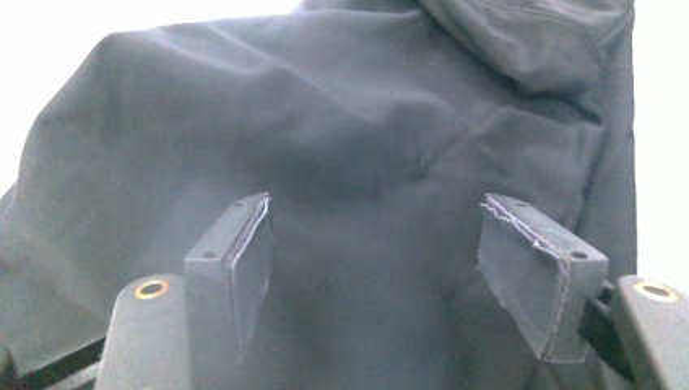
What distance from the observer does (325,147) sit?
0.577 ft

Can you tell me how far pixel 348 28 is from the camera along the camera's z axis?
0.673ft

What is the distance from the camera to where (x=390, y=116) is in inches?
7.22

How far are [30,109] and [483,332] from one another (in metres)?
0.244

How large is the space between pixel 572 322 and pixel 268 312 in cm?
10.4

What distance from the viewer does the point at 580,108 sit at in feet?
0.636

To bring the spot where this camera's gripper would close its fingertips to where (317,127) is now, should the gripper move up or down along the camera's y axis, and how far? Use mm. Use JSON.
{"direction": "up", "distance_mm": 40}

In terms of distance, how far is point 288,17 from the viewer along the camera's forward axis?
0.211 metres

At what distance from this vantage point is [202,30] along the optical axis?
20.4 centimetres

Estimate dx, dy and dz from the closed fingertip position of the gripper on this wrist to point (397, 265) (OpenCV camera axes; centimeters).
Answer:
(1.6, 2.6, 5.1)

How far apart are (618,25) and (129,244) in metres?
0.293

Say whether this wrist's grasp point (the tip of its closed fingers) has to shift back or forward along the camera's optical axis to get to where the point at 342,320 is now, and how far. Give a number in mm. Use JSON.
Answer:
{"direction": "forward", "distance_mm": 36}

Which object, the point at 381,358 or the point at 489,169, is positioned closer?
the point at 381,358

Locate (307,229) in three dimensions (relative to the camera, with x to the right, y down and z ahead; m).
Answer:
(-0.017, 0.017, 0.167)

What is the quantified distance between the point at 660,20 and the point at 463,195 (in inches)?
6.75

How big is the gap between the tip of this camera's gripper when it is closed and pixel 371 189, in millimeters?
64

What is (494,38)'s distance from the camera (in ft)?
0.649

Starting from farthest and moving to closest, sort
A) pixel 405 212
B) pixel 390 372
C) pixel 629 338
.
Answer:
pixel 405 212, pixel 390 372, pixel 629 338

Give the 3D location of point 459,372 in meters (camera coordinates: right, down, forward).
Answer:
(0.046, 0.072, 0.141)

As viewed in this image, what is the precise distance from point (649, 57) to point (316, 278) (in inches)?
8.61

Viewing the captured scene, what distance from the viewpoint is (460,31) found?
205 mm

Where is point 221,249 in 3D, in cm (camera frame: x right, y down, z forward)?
(-2.5, 1.1, 7.2)

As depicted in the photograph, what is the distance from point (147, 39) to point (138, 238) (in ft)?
0.356

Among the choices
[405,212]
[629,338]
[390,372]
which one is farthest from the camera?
[405,212]

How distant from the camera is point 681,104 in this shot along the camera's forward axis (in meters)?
0.179

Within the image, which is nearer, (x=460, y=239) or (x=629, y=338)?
(x=629, y=338)

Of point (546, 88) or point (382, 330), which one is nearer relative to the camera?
point (382, 330)
